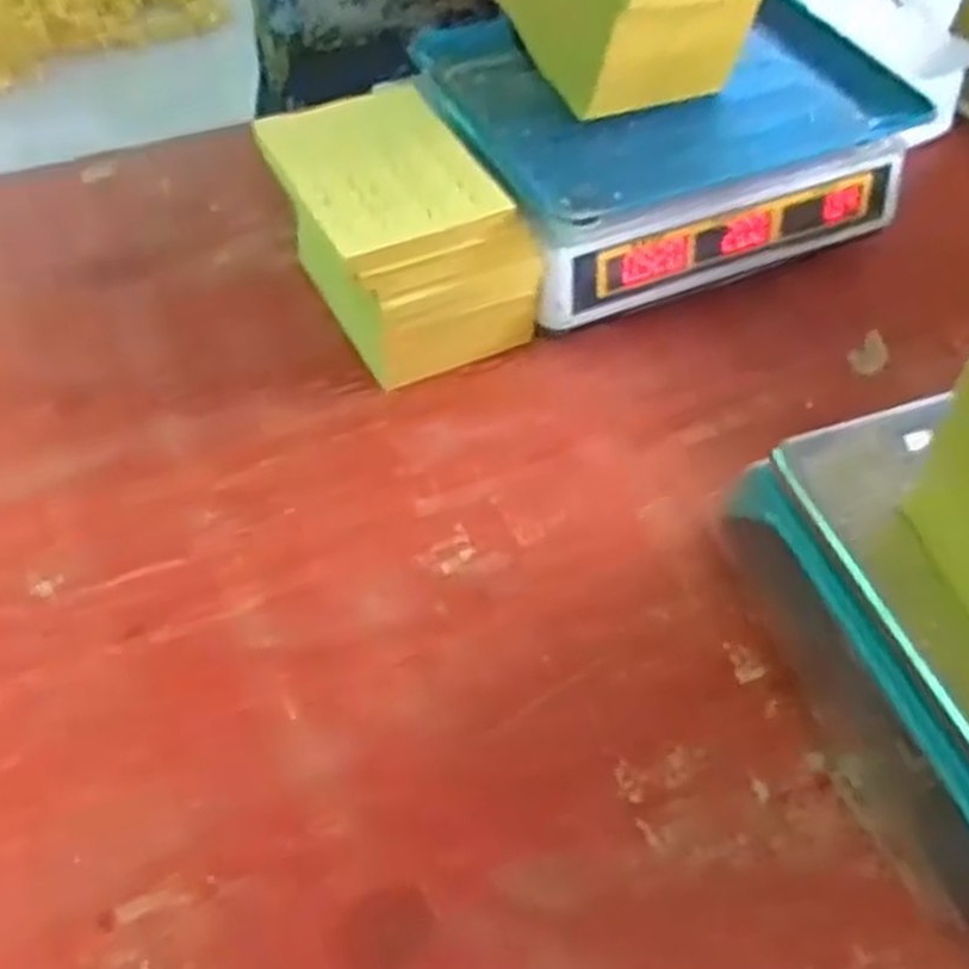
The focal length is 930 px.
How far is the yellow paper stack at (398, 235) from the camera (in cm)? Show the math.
Endpoints: (364, 94), (463, 365)
Physical span: about 20.2 cm
Span in pixels = sqrt((463 - 364)^2 + (365 - 94)^2) = 289 px
Depth = focal length * physical span / span in pixels = 930 * 20.2 / 289 = 65.0 cm
